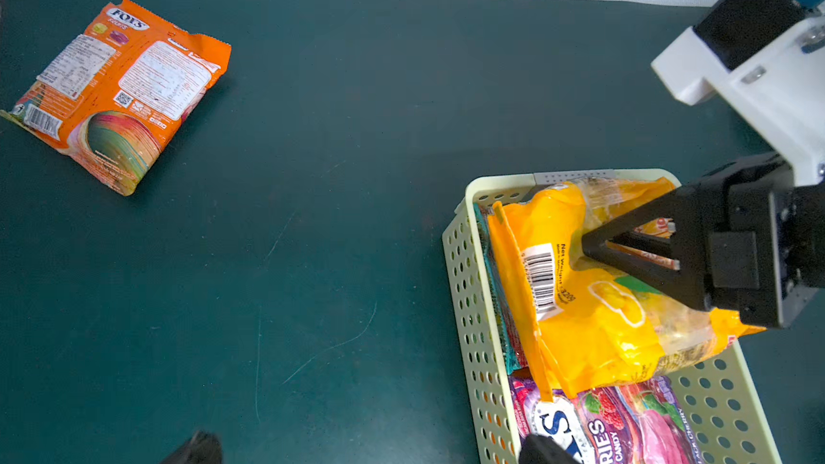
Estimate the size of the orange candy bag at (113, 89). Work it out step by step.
Physical size: about 16.6 cm
Edge pixels: (64, 154), (166, 21)
Size in pixels = sqrt((166 - 64)^2 + (154 - 21)^2) = 168 px
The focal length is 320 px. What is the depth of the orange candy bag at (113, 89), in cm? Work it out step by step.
Distance from the camera = focal length * physical size / size in pixels = 320 * 16.6 / 168 = 31.6 cm
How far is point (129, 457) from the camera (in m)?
0.25
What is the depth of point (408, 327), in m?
0.30
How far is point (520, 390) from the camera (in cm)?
24.0
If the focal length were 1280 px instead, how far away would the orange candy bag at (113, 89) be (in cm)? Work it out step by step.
Distance from the camera = focal length * physical size / size in pixels = 1280 * 16.6 / 168 = 126.5 cm
